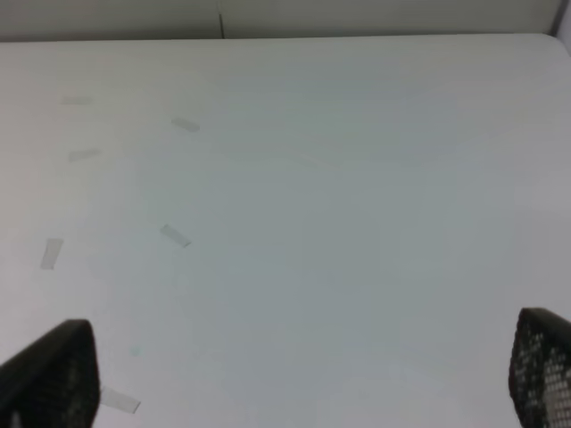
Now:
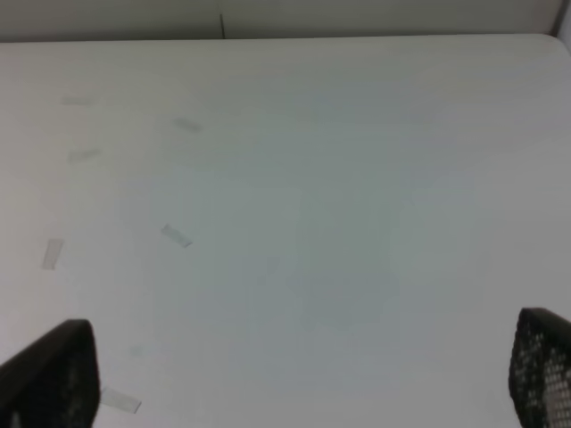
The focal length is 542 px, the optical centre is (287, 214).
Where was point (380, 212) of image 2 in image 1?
[380, 212]
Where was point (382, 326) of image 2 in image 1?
[382, 326]
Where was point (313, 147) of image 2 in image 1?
[312, 146]
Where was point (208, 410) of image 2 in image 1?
[207, 410]
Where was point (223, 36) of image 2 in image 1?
[222, 35]
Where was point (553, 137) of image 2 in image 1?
[553, 137]
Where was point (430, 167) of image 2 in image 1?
[430, 166]
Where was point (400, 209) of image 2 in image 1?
[399, 209]
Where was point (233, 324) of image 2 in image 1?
[232, 323]
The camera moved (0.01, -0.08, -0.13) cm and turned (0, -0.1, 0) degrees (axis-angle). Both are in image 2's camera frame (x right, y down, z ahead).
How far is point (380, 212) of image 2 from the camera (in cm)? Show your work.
In image 1: (380, 212)
Lens distortion: small
Corrected for the turn = (380, 212) rotated by (0, 0.1, 0) degrees = (381, 212)
Parallax in x = 381 - 380 = 1 px, too small to triangulate
Depth ≈ 48.7 cm
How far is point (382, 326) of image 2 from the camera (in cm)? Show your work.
In image 1: (382, 326)
Lens distortion: small
Corrected for the turn = (382, 326) rotated by (0, 0.1, 0) degrees = (383, 326)
Parallax in x = 383 - 382 = 1 px, too small to triangulate
Depth ≈ 41.2 cm
